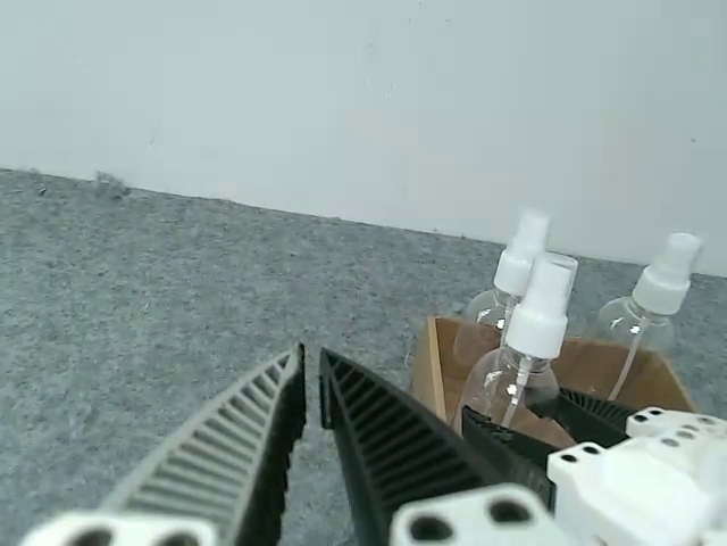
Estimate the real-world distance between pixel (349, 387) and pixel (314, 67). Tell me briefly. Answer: Measured in 3D, the distance from pixel (349, 387) to pixel (314, 67) is 40.9 cm.
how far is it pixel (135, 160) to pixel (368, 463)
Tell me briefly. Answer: A string stretched from pixel (135, 160) to pixel (368, 463) would measure 50.1 cm.
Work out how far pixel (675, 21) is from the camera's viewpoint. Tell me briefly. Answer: Pixel (675, 21) is at a depth of 43.0 cm.
